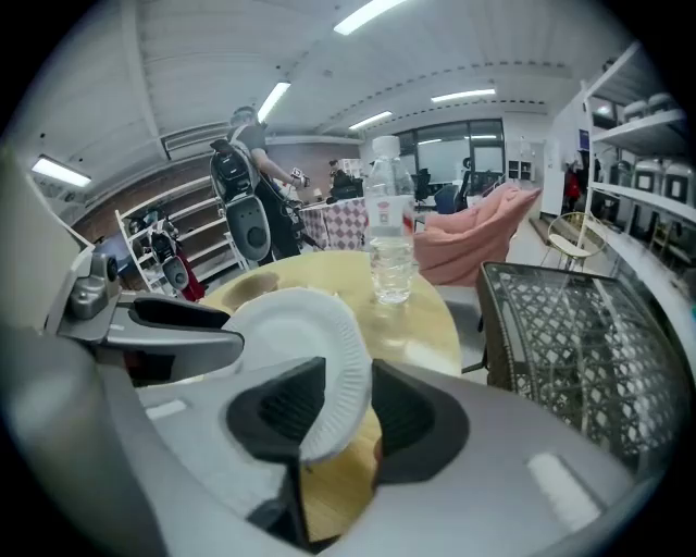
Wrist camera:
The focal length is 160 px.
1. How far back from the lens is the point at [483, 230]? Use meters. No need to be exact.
0.63
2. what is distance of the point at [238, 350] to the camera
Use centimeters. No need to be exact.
11
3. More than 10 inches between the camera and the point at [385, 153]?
no
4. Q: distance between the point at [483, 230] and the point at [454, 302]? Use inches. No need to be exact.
28
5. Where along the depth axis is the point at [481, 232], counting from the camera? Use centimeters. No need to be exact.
64
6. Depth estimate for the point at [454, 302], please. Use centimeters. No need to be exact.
116
